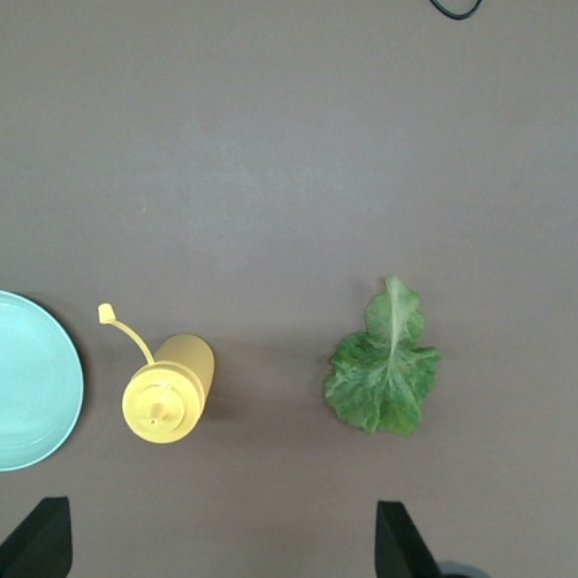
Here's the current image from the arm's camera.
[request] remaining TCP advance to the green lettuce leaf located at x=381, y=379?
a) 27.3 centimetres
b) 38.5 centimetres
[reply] b)
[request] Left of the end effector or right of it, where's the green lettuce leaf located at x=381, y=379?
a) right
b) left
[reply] a)
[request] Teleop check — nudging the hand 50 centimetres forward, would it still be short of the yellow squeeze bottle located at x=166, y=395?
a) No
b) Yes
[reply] a)
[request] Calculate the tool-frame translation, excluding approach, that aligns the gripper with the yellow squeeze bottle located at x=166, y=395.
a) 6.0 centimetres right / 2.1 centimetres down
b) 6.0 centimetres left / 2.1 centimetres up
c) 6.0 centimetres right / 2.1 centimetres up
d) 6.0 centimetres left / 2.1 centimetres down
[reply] d)
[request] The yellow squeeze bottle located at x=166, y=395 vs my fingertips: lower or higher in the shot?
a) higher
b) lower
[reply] a)
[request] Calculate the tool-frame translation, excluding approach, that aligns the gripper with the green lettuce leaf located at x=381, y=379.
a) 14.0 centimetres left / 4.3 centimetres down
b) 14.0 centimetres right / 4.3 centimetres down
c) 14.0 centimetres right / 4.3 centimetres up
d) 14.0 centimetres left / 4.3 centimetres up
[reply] b)
